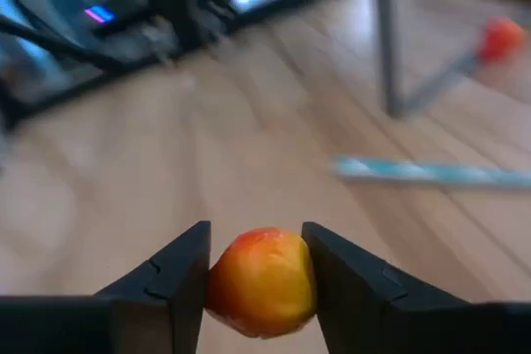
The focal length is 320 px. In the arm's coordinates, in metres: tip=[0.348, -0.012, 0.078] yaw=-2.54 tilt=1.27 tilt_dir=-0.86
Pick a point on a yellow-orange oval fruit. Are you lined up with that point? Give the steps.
Yellow-orange oval fruit: at (262, 280)
Spot straight below the gripper: (311, 343)
Error right in the picture ≈ 0.000 m
Error up in the picture ≈ -0.023 m (as if seen from straight overhead; perspective puts the point's pixel above the landing spot)
Picture right, in the arm's axes = (cos(yaw), sin(yaw)) = (cos(-2.54), sin(-2.54)) = (-0.824, -0.566)
Picture up, in the arm's axes = (-sin(yaw), cos(yaw)) = (0.566, -0.824)
Move = error right × picture right + error up × picture up = 0.000 × (-0.824, -0.566) + (-0.023) × (0.566, -0.824) = (-0.013, 0.019) m
Goal = tip + move = (0.348, -0.012) + (-0.013, 0.019) = (0.335, 0.007) m
Distance to move = √((-0.013)² + 0.019²) = 0.023 m
Lined up (within 0.02 m)? 0.023 ≥ 0.02, so no
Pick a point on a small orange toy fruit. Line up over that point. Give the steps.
Small orange toy fruit: at (504, 33)
Spot straight below the gripper: (311, 343)
Error right in the picture ≈ 0.209 m
Error up in the picture ≈ 0.211 m
Picture right, in the arm's axes = (cos(yaw), sin(yaw)) = (cos(-2.54), sin(-2.54)) = (-0.824, -0.566)
Picture up, in the arm's axes = (-sin(yaw), cos(yaw)) = (0.566, -0.824)
Move = error right × picture right + error up × picture up = 0.209 × (-0.824, -0.566) + 0.211 × (0.566, -0.824) = (-0.053, -0.292) m
Goal = tip + move = (0.348, -0.012) + (-0.053, -0.292) = (0.295, -0.304) m
Distance to move = √((-0.053)² + (-0.292)²) = 0.297 m
Lined up before the move (within 0.02 m)? 0.297 ≥ 0.02, so no
